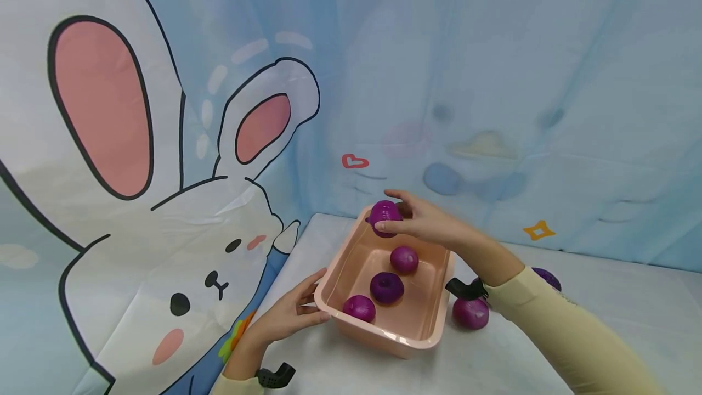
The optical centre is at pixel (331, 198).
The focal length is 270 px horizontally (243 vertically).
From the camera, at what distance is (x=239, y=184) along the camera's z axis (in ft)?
1.698

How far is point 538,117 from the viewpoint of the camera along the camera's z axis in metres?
0.472

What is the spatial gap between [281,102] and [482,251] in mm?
483

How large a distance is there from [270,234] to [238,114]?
0.330m

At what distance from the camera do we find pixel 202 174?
432 mm

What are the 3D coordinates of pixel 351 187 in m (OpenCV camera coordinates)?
(0.056, -0.034, 0.773)

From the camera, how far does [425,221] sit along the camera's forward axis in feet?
1.370

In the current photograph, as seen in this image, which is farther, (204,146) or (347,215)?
(347,215)

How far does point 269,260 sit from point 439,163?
510 millimetres

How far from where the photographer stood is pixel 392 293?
62.0cm

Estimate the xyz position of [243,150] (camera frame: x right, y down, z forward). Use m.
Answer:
(-0.173, -0.103, 0.525)

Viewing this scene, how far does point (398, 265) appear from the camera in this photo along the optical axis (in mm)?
668

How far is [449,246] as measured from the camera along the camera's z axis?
1.280 feet

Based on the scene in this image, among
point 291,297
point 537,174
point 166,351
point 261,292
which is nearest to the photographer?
point 166,351

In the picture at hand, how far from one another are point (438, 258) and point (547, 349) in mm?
439

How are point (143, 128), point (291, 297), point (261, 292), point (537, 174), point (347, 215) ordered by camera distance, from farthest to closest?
1. point (347, 215)
2. point (261, 292)
3. point (537, 174)
4. point (291, 297)
5. point (143, 128)

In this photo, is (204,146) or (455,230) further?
(204,146)

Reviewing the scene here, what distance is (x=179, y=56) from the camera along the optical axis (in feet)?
1.223

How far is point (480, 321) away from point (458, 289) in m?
0.217

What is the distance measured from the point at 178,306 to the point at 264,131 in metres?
0.383

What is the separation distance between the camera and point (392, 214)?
0.469 metres

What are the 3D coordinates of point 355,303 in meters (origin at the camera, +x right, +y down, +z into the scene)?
(0.051, 0.260, 0.599)

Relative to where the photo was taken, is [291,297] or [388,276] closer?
[291,297]
